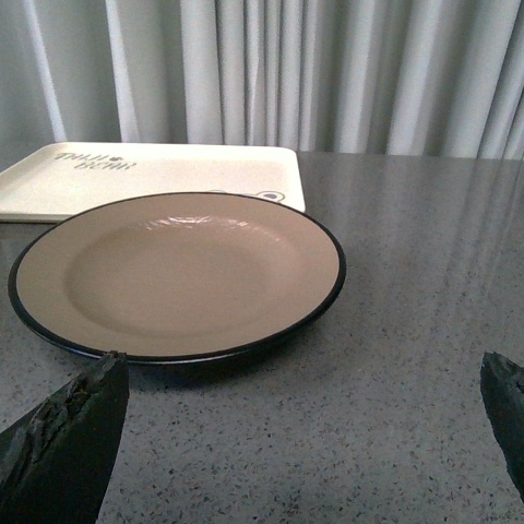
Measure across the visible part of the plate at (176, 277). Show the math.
Real size ≈ 21.2 cm
Opposite edges: (9, 284), (343, 272)
Size in pixels = √((343 - 9)² + (284 - 272)²) = 334 px
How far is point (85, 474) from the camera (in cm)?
8.1
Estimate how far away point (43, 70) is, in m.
0.664
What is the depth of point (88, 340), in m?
0.231
